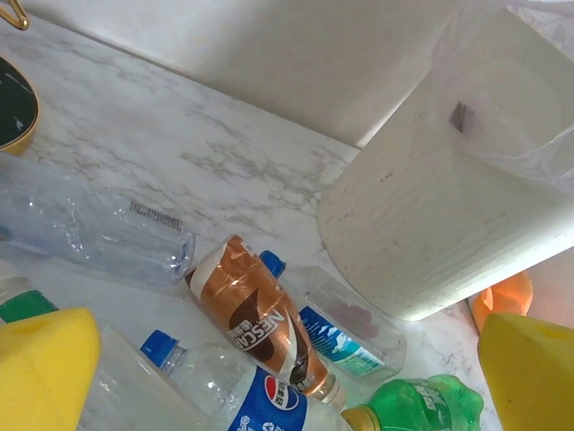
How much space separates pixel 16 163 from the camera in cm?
24.1

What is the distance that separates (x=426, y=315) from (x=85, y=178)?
415mm

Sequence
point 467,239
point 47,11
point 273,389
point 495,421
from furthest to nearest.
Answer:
1. point 495,421
2. point 47,11
3. point 467,239
4. point 273,389

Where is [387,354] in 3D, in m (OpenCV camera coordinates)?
(0.090, 0.124, 0.339)

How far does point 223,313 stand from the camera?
0.933 feet

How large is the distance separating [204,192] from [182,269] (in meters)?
0.139

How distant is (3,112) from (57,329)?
0.975 ft

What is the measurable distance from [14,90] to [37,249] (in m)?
0.155

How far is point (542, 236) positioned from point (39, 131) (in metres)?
0.459

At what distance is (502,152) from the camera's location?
310 millimetres

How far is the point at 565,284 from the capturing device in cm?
63.5

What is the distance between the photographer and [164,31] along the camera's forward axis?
48.5cm

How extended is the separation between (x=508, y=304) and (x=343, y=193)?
307 millimetres

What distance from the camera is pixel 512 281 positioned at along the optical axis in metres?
0.560

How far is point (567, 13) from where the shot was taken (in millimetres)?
265

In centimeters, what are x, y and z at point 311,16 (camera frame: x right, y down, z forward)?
(3.4, -27.6, 52.0)

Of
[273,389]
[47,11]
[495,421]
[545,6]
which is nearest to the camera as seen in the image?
[273,389]

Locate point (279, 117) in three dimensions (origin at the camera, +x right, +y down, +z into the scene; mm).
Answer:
(-12, -161, 628)

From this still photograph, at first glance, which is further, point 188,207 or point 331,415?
point 188,207

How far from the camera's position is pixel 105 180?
0.340 metres

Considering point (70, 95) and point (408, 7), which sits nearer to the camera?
point (70, 95)

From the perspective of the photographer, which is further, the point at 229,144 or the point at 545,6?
the point at 229,144

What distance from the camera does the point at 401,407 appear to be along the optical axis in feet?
1.022
